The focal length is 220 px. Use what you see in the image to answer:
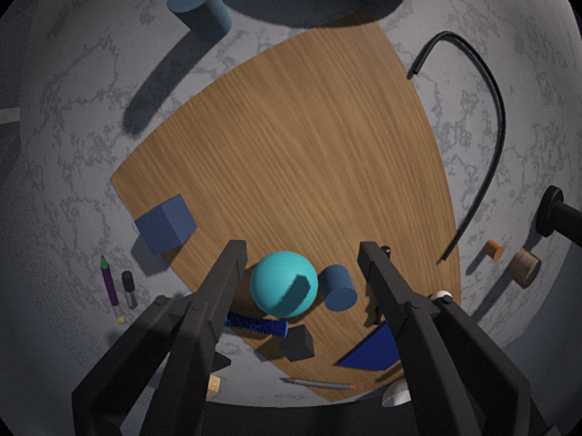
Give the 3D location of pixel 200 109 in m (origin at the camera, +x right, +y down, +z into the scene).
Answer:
(-0.072, -0.087, 0.150)

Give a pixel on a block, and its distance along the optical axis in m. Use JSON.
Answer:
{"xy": [166, 225], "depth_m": 0.150}

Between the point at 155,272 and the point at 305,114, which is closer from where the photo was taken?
the point at 305,114

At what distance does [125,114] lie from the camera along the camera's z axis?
146 mm

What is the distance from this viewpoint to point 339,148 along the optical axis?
16.5cm

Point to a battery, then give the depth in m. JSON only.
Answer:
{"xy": [129, 288], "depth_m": 0.204}

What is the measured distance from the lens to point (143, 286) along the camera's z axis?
218 millimetres

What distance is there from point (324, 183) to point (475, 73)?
8.09 inches

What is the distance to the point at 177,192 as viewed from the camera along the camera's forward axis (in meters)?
0.175

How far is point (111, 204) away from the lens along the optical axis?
178mm

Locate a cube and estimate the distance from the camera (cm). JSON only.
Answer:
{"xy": [297, 343], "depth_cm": 21.2}

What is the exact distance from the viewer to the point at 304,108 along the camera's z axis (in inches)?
6.02

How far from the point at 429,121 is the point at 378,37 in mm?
85

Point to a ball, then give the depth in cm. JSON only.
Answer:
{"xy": [284, 284], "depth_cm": 15.1}

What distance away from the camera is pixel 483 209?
188mm

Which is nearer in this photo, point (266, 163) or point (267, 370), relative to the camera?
point (266, 163)

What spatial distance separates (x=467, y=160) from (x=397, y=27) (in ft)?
0.474

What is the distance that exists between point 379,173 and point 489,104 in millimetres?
164

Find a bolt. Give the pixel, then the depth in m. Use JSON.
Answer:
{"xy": [256, 324], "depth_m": 0.208}

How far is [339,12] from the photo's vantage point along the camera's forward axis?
0.394 feet

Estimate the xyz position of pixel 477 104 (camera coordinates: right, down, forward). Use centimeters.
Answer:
(19.1, -11.6, 14.4)

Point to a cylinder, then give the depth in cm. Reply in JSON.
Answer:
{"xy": [337, 288], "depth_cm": 17.3}

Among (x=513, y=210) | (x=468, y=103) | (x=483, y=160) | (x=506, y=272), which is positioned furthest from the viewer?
(x=506, y=272)
